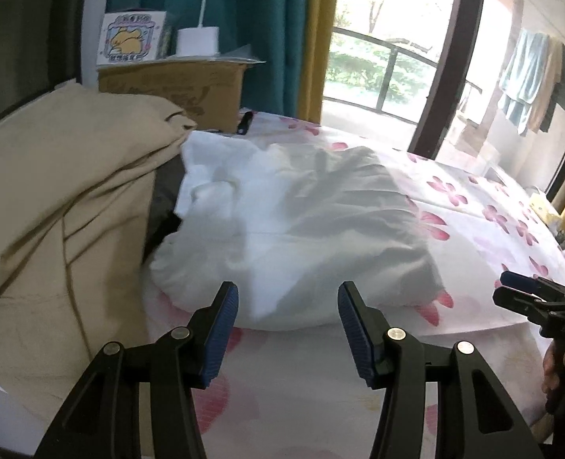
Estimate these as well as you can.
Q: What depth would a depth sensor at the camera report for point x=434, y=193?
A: 0.384 meters
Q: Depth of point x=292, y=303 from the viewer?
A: 0.157 meters
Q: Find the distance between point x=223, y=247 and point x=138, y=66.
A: 0.347 meters
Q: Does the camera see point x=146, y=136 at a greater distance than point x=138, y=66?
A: No
